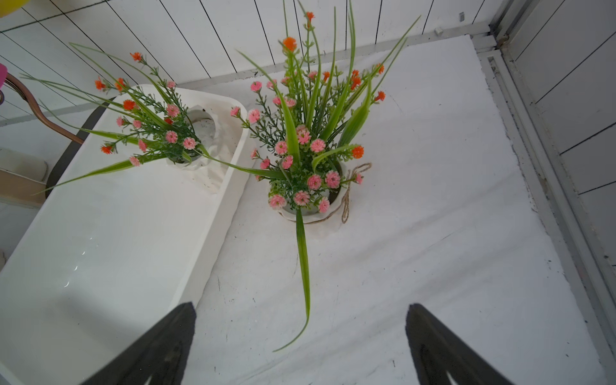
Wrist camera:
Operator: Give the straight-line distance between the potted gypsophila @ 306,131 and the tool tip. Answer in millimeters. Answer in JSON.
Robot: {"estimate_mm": 110}
